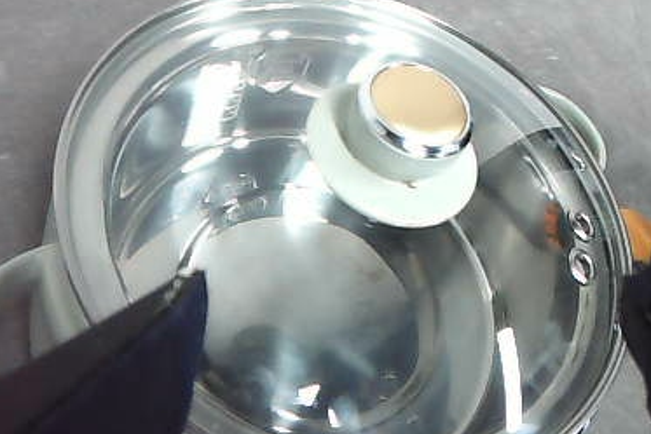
[request] Wrist camera view: which way, up or down, to aim the gripper at the lid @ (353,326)?
(a) up
(b) down
[reply] b
[request] You're trying to reach the lid. Move left or right?
(a) right
(b) left
[reply] b
[request] How far does the TCP still need to travel forward to reach the level of the lid?
(a) 24.3 cm
(b) 15.4 cm
(c) 9.7 cm
[reply] a
